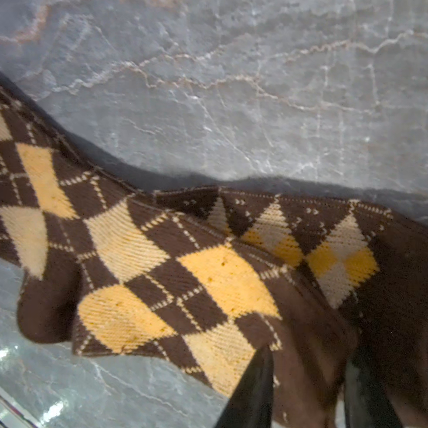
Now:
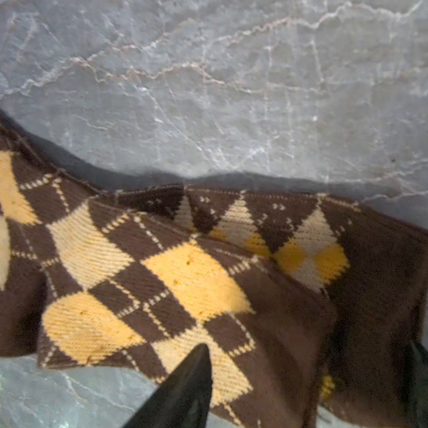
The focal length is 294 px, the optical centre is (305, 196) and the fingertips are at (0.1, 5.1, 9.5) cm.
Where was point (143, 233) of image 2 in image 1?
[180, 232]
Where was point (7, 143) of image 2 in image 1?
[46, 140]
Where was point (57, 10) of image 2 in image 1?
[111, 14]
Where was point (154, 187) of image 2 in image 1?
[189, 188]
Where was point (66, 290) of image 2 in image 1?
[103, 283]
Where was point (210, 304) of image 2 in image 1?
[241, 302]
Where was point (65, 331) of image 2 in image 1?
[101, 321]
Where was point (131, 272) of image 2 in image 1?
[167, 268]
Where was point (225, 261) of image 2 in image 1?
[257, 266]
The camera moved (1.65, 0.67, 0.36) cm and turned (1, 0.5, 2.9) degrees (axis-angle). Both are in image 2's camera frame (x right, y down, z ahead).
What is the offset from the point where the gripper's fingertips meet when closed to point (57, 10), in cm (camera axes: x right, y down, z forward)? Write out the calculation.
Match in image 1: (111, 14)
Lens distortion: small
Without the rotation = (111, 14) rotated by (-1, -0.5, -2.9) degrees = (101, 30)
Shift in x = 101 − 57 = 44 px
Pixels from centre = 101 − 305 = -204 px
Depth = (focal length × move right − pixels from centre × move ahead) / shift = (294 × 1.65 − (-204) × 0.36) / 44 = (485.1 − (-73.44)) / 44 = 558.54 / 44 = 12.7 cm
Right of the camera ≈ -10.8 cm
Down from the camera ≈ -7.5 cm
From the fingertips = (right, down, depth) − fingertips = (-10.8, -7.5, 12.7) − (0.1, 5.1, 9.5) = (-10.9, -12.6, 3.2) cm
Is that point where the fingertips would close? no
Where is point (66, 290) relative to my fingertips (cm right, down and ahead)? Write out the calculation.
Match in image 1: (103, 283)
Lens distortion: small
Without the rotation = (103, 283) rotated by (-1, -0.5, -2.9) degrees = (103, 299)
Shift in x = 103 − 66 = 37 px
Pixels from centre = 103 − 305 = -202 px
Depth = (focal length × move right − pixels from centre × move ahead) / shift = (294 × 1.65 − (-202) × 0.36) / 37 = (485.1 − (-72.72)) / 37 = 557.82 / 37 = 15.1 cm
Right of the camera ≈ -12.3 cm
Down from the camera ≈ 4.5 cm
From the fingertips = (right, down, depth) − fingertips = (-12.3, 4.5, 15.1) − (0.1, 5.1, 9.5) = (-12.4, -0.6, 5.6) cm
Is that point where the fingertips would close? no
